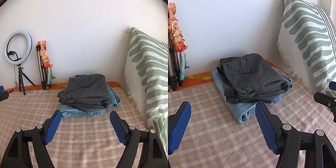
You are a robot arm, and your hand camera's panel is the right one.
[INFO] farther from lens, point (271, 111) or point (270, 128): point (271, 111)
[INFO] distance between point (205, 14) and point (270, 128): 45.2 centimetres
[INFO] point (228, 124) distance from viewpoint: 34.1 centimetres
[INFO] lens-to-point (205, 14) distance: 37.8 centimetres
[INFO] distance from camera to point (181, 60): 36.7 centimetres
